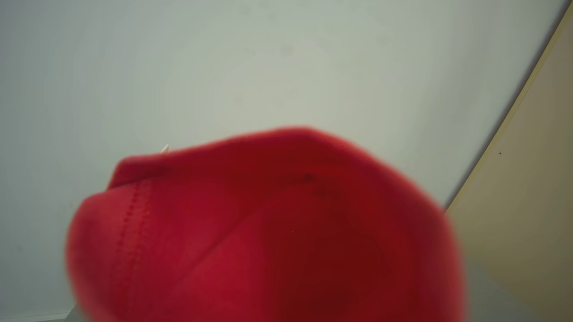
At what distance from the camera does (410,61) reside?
1.428 ft

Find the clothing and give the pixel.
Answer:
(269,232)

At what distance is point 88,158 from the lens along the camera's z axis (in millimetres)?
352

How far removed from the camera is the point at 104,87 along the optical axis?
0.313m

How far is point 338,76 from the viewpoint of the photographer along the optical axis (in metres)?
0.413

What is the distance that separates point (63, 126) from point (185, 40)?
0.754 feet

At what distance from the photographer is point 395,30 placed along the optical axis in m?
0.394

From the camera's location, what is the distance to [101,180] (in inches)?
14.76

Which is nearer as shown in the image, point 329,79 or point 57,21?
point 57,21

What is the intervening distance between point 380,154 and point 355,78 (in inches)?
8.23

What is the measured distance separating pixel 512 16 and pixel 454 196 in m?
0.534

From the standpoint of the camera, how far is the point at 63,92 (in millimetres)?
299

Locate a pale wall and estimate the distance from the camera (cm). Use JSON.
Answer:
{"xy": [224, 67], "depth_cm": 35.1}

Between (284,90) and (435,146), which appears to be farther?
(435,146)

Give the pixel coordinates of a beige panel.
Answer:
(528, 201)

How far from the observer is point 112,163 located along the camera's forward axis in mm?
369

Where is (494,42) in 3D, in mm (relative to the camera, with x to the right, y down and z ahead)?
(486, -319, 477)

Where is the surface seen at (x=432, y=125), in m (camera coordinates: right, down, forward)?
(0.375, -0.137, 0.550)

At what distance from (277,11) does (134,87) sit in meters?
0.250

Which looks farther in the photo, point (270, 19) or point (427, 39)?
point (427, 39)
